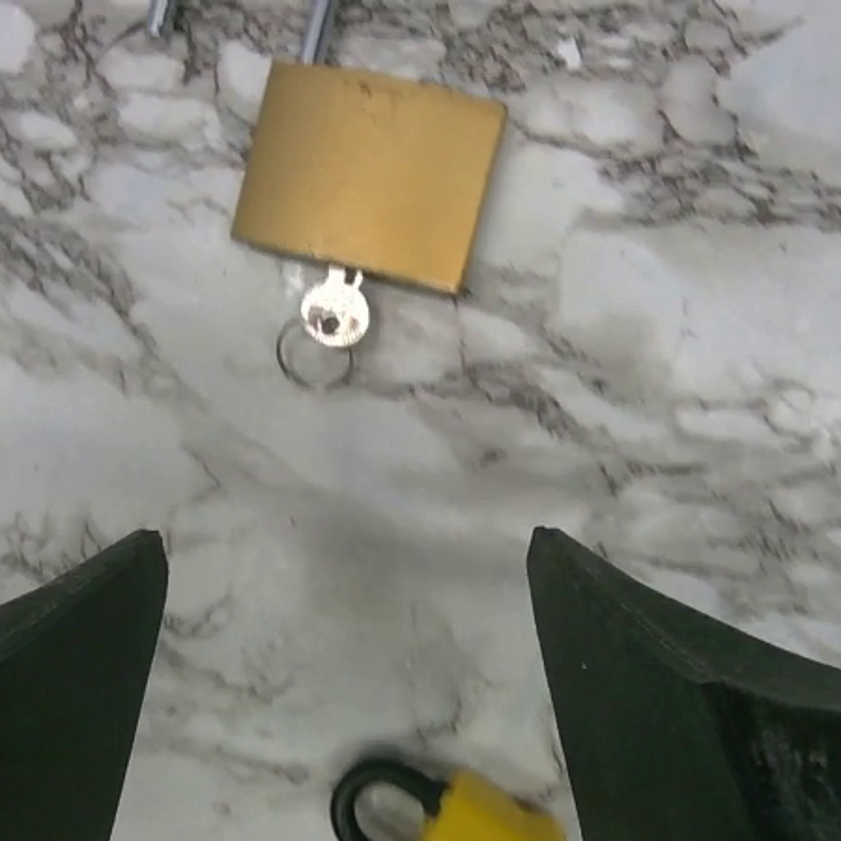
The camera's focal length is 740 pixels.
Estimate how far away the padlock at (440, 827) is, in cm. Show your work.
Real size ≈ 6.6 cm
Edges: (333, 827), (559, 827)
Size in pixels = 559 - 333 = 226 px
Distance = focal length × real size / size in pixels = 740 × 6.6 / 226 = 21.6 cm
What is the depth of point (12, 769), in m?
0.087
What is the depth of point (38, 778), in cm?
9.4
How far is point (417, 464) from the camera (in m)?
0.216
